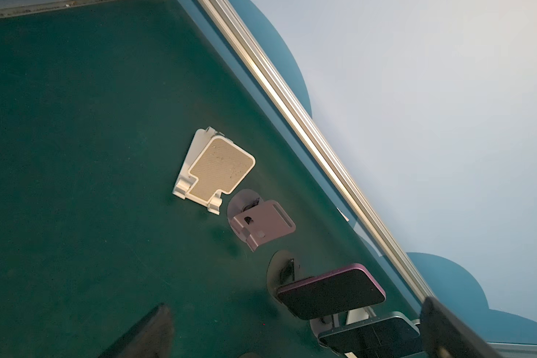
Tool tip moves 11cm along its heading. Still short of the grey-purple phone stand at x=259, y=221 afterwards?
Yes.

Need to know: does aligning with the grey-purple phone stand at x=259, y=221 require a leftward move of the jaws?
Yes.

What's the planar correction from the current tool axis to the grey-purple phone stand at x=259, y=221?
Left 4.6cm and down 12.7cm.

